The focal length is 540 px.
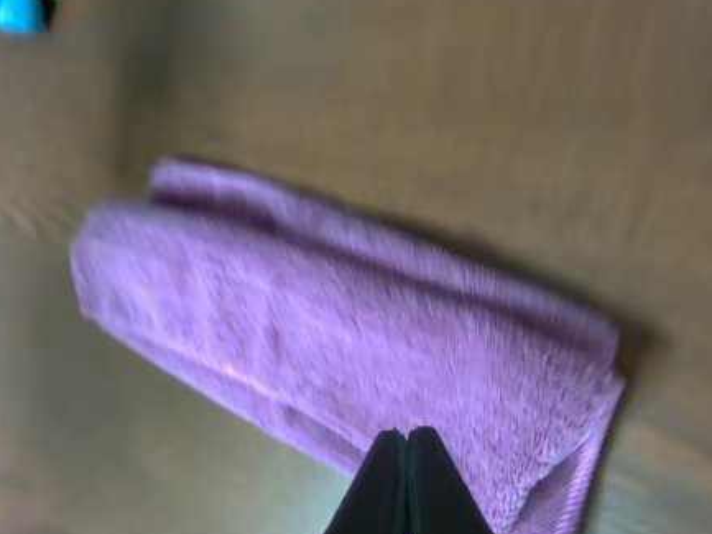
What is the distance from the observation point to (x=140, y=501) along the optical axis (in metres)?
0.342

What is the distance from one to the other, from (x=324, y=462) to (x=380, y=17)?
21.9cm

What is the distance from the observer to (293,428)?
25.1 cm

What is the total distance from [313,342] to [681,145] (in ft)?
0.548

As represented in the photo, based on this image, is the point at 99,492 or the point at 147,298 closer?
the point at 147,298

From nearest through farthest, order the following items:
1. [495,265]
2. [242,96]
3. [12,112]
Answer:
1. [495,265]
2. [242,96]
3. [12,112]

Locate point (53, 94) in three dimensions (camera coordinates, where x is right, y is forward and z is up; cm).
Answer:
(-23.8, 44.1, 13.6)

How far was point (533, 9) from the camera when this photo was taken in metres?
0.216

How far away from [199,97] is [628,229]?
26.0 centimetres

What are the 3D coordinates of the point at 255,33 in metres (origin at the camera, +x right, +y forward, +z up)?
(-0.057, 0.311, 0.133)

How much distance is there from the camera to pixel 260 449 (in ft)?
0.937

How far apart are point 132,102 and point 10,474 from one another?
0.307 metres

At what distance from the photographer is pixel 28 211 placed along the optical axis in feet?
1.477

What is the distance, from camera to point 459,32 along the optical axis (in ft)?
0.771

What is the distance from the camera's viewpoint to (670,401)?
176 millimetres

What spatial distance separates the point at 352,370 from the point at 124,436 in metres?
0.203

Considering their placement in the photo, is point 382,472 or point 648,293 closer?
point 382,472

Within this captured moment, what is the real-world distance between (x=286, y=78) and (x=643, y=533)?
26.7 centimetres

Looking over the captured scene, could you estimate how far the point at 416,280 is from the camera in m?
0.223

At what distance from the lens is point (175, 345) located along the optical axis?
0.283 meters

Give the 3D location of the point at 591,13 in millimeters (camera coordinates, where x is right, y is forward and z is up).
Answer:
(92, 202, 99)

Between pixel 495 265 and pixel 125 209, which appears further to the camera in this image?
pixel 125 209

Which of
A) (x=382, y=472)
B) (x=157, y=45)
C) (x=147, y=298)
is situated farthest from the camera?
(x=157, y=45)
